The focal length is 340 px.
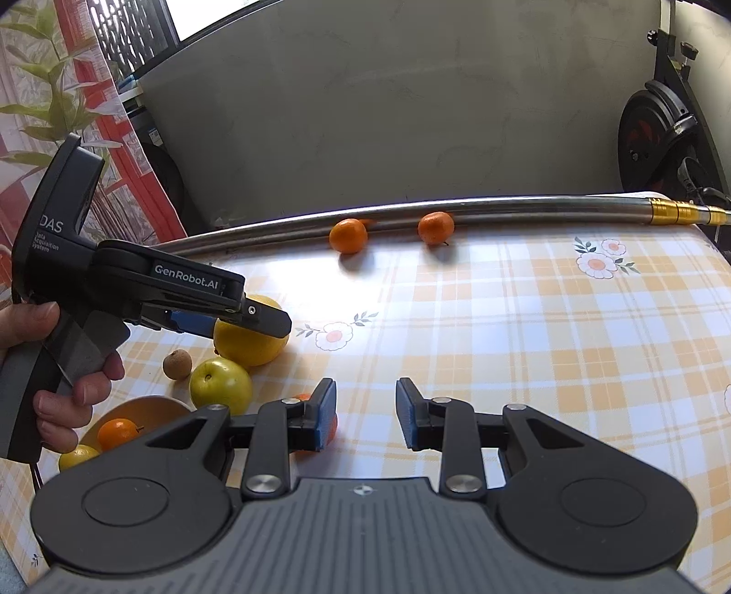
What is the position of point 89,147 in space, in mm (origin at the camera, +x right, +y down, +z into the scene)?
(-733, -417, 616)

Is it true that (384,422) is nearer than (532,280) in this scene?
Yes

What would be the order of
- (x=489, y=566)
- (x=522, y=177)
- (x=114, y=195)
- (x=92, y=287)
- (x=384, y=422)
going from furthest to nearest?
(x=522, y=177)
(x=114, y=195)
(x=384, y=422)
(x=92, y=287)
(x=489, y=566)

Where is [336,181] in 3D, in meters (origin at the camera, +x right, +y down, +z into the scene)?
(-0.115, -0.514, 1.365)

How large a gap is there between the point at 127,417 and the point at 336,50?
49.33 inches

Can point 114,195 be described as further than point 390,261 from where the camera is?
Yes

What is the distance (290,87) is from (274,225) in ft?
3.404

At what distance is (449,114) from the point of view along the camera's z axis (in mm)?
1070

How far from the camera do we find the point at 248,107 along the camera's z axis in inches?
46.48

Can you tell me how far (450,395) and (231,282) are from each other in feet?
0.476

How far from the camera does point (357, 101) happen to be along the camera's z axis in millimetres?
1104

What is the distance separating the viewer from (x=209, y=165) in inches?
55.27

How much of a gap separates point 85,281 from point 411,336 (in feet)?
0.695

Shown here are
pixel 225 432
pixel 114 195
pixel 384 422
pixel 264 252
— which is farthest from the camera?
pixel 114 195

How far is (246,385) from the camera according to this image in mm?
220

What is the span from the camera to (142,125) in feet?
3.906

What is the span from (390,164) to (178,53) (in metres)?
1.082

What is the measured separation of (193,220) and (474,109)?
1388 mm

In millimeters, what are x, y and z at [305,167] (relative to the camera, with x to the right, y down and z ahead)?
(-243, -573, 1347)

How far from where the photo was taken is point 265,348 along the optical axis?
9.48 inches

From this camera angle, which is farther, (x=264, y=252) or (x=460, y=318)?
(x=264, y=252)

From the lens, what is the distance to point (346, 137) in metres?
1.217

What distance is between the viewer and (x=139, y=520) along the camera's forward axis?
3.9cm
